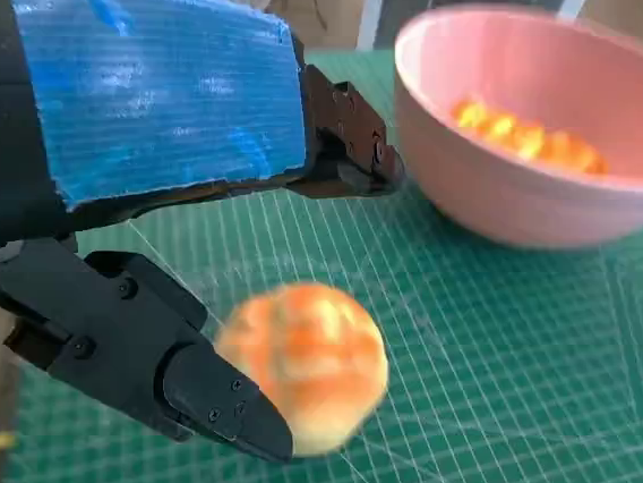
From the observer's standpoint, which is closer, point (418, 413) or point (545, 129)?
point (418, 413)

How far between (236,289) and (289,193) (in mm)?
88

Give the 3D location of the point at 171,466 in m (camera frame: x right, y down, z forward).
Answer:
(-0.065, 0.097, 0.188)

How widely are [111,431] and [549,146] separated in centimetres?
31.0

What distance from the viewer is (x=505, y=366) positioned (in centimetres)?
23.9

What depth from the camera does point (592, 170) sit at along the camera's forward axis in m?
0.297

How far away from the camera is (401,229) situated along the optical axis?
300mm

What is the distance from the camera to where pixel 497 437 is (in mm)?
214

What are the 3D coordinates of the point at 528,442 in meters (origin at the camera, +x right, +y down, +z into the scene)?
(0.099, 0.096, 0.214)

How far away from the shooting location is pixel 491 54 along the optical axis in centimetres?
33.8

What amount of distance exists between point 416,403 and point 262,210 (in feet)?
0.502

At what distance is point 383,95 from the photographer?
41.4 cm

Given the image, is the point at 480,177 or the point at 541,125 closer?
the point at 480,177

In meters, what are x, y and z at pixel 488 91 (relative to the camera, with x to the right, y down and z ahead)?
(0.132, -0.119, 0.353)

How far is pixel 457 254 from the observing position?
0.950 feet

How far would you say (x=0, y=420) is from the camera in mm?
192

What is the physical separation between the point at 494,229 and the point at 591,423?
0.109m

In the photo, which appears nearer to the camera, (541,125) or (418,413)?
(418,413)

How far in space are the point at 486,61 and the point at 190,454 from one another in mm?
329

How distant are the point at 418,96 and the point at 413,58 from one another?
0.252 feet

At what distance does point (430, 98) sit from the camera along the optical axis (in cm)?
32.5
